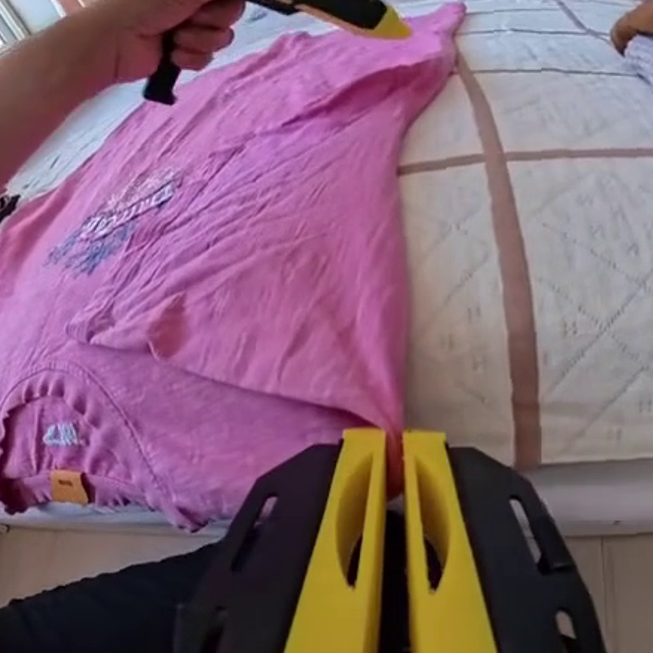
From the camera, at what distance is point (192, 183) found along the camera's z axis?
32.9 cm

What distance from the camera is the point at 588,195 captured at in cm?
18.2

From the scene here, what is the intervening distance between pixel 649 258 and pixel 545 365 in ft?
0.228

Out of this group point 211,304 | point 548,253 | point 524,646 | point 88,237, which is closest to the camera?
point 524,646

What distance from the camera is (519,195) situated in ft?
0.645

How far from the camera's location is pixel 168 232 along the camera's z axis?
0.286 m

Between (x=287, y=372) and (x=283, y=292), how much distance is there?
41 millimetres

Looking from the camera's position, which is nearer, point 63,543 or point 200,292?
point 200,292

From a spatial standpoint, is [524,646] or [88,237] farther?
[88,237]

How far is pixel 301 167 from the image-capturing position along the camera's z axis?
0.878ft

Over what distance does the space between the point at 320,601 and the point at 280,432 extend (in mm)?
131

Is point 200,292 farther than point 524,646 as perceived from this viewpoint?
Yes

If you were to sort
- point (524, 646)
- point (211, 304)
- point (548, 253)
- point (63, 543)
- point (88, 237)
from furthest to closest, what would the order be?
1. point (63, 543)
2. point (88, 237)
3. point (211, 304)
4. point (548, 253)
5. point (524, 646)

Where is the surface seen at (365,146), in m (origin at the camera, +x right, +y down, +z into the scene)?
(0.019, -0.109, 0.251)

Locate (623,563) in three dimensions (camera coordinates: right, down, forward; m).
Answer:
(0.464, 0.332, 0.461)

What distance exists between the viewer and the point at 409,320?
0.183 meters

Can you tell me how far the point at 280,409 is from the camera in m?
0.191

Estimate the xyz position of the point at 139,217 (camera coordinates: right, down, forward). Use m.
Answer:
(-0.151, -0.096, 0.337)

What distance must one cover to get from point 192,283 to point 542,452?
0.198 m

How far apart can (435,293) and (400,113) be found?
14.4cm

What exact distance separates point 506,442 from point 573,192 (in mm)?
129

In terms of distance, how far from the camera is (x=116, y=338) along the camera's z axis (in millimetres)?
247

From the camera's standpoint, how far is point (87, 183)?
53.1cm
